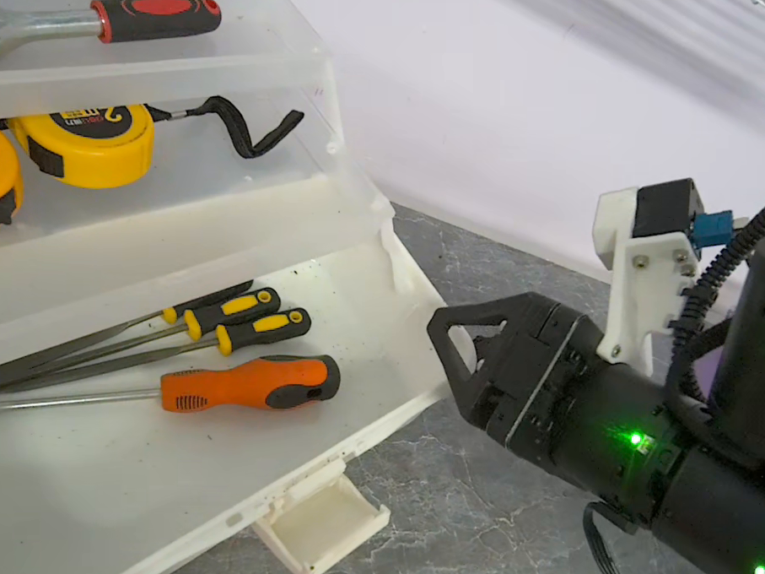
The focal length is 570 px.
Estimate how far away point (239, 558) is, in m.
0.303
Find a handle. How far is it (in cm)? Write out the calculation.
Pixel: (271, 382)
Edge pixels: (161, 385), (340, 380)
Size in pixels = sqrt((340 - 161)^2 + (385 - 380)^2) = 179 px
True size ≈ 10.1 cm
Depth = focal length * true size / size in pixels = 570 * 10.1 / 179 = 32.2 cm
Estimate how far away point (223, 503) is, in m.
0.313
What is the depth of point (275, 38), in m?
0.337
